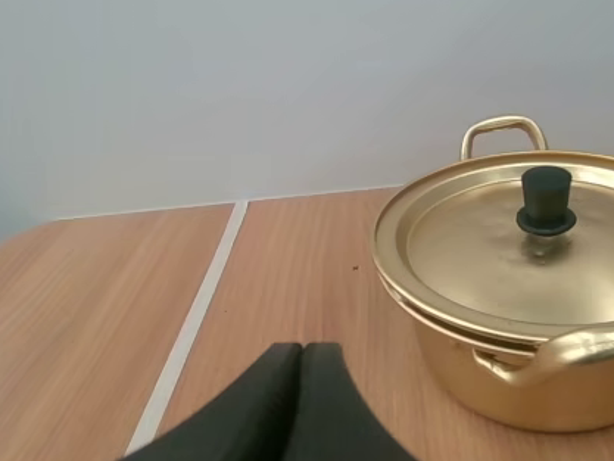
### whether the pot at (561, 286) is farther from the viewer than the spot at pixel (206, 196)
No

### The black knob at (547, 201) or the spot at pixel (585, 366): which one is nearer the camera?
The spot at pixel (585, 366) is nearer.

### Is the distance from the camera to the spot at pixel (410, 290) greater than the distance to the spot at pixel (109, 392)?
No

